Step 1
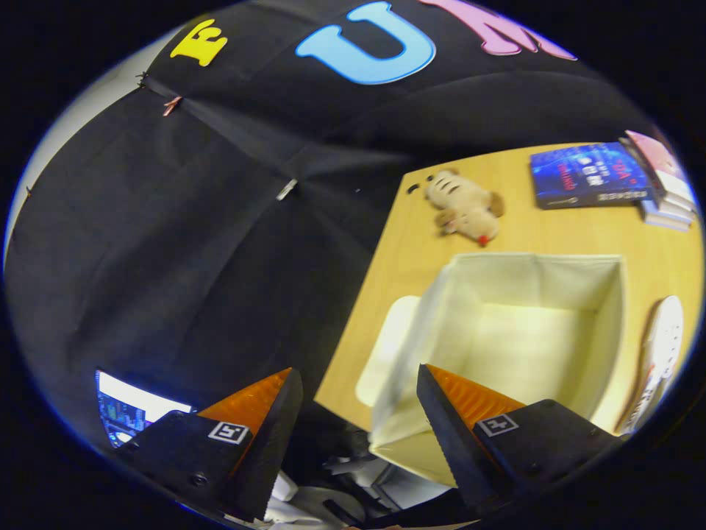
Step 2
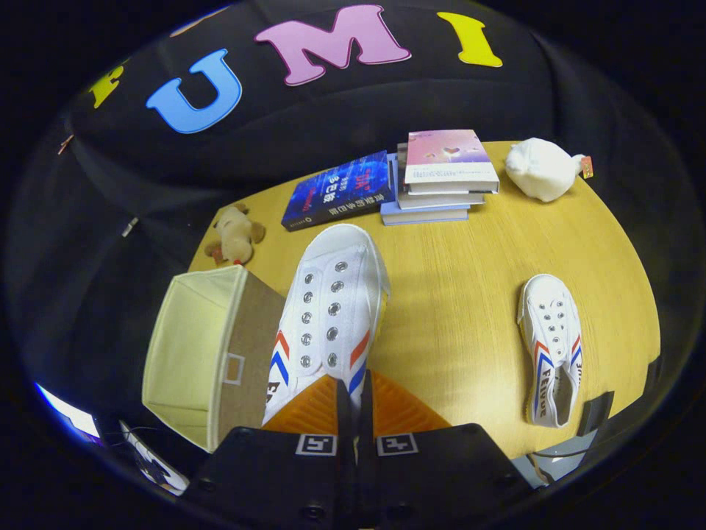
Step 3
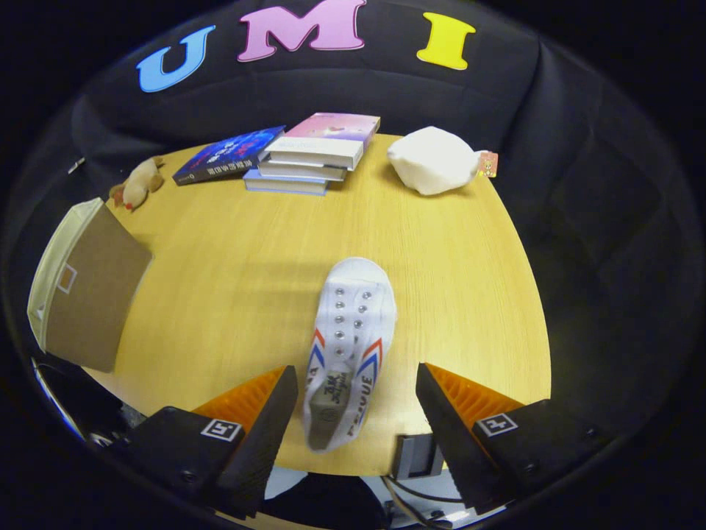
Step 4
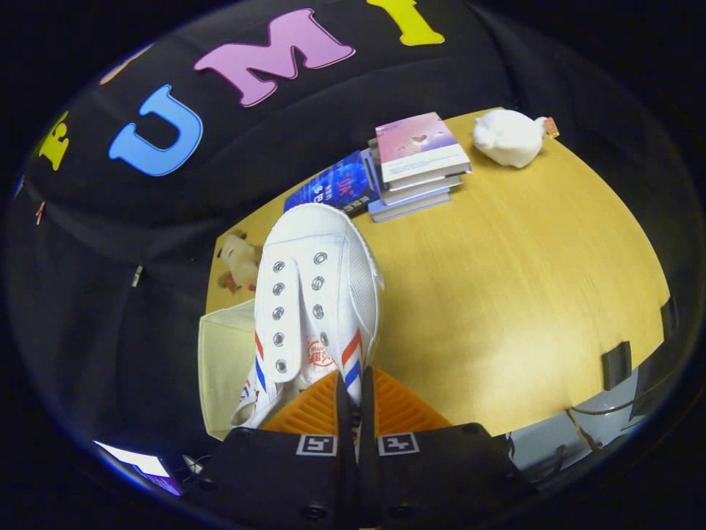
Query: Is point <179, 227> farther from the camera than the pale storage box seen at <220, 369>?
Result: Yes
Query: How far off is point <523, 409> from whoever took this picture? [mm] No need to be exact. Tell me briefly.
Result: 196mm.
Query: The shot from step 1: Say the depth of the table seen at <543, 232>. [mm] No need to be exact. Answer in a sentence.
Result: I'd say 346mm.
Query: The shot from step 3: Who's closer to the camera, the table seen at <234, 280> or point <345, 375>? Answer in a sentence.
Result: Point <345, 375> is the nearer one.
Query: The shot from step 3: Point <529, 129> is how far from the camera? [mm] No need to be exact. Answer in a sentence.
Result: It's about 541mm away.
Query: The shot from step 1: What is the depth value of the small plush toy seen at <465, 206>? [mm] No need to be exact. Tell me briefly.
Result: Close to 454mm.
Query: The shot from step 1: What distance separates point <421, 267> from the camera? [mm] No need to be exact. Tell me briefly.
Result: About 545mm from the camera.
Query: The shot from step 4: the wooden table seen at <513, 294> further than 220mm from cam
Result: Yes
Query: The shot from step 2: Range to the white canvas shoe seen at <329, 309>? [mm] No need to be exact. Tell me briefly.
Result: 154mm from the camera.
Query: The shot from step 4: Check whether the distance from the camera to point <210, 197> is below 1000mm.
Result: Yes
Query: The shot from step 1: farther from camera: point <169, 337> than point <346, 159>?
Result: No
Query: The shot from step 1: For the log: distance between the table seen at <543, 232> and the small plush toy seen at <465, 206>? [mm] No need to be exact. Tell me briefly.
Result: roughly 175mm
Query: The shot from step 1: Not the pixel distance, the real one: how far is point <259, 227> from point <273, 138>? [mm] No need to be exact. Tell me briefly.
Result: Roughly 433mm.
